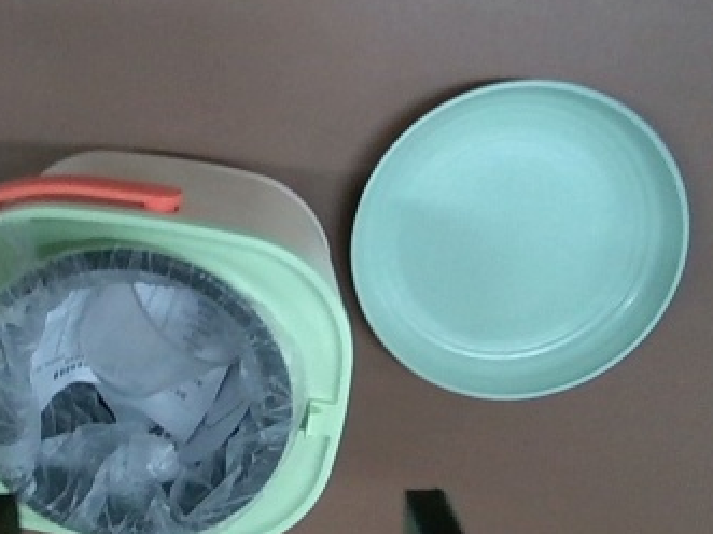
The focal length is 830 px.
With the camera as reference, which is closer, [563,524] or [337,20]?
[337,20]

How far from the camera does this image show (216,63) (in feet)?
1.561

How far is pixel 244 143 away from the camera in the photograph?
1.616 feet

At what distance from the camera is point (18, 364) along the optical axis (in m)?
0.329

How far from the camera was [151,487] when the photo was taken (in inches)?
13.98

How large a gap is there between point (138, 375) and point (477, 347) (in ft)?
0.871

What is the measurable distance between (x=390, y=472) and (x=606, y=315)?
0.177m

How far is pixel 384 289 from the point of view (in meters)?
0.520

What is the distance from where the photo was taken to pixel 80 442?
1.132 feet

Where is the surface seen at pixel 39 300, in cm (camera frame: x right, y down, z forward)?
(-12.7, 1.4, 32.3)

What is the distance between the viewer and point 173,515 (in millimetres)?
360

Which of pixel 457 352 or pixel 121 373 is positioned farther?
pixel 457 352

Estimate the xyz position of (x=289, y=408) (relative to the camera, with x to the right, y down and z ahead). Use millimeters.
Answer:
(-28, 58, 344)

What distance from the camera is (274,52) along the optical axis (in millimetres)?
477

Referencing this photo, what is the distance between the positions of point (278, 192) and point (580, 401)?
25.7 centimetres

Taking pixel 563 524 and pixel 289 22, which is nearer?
pixel 289 22

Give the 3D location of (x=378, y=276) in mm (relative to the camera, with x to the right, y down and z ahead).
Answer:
(12, 5, 517)

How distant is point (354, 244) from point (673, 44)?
8.65 inches

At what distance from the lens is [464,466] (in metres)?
0.583

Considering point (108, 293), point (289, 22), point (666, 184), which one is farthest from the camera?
point (666, 184)

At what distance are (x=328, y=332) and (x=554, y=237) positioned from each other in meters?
0.227

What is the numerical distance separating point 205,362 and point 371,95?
0.219 metres

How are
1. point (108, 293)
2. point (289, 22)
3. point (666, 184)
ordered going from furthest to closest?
point (666, 184) → point (289, 22) → point (108, 293)
